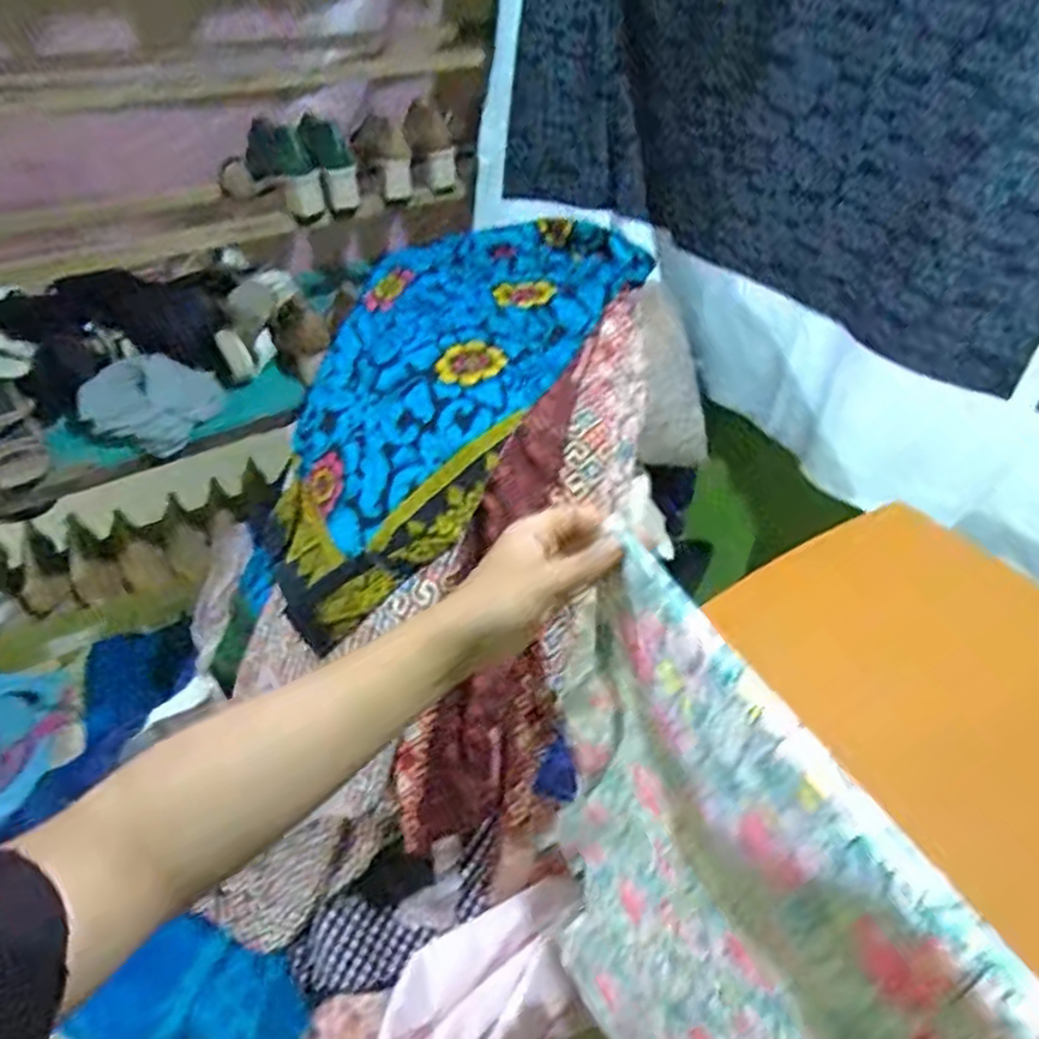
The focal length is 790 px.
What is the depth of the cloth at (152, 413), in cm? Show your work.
Edges: (85, 382), (205, 423)
Actual size ≈ 20.5 cm
Size in the image = sqrt((205 - 85)^2 + (423 - 382)^2) = 127 px
Distance = focal length * actual size / size in the image = 790 * 20.5 / 127 = 127.5 cm
